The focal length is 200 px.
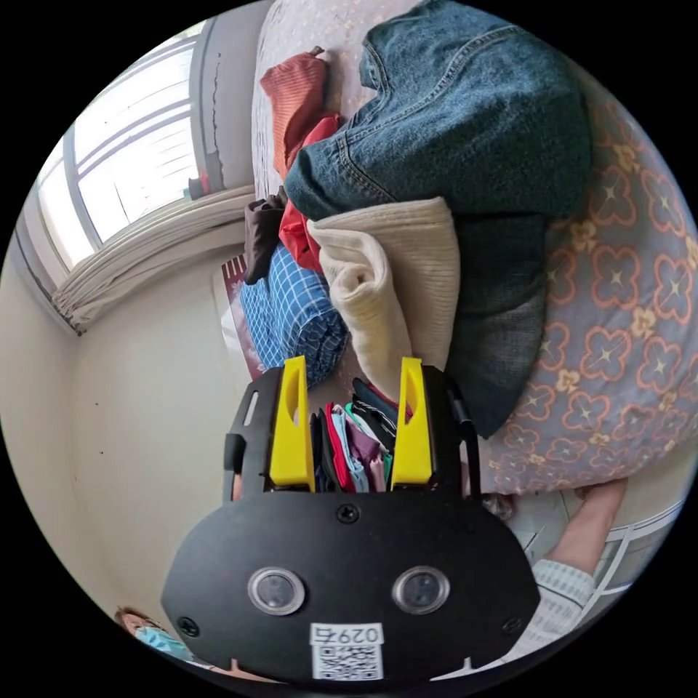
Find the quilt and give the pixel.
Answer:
(625,305)

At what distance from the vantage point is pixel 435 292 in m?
0.150

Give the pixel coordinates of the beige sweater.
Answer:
(395, 283)

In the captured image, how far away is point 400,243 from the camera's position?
137 mm
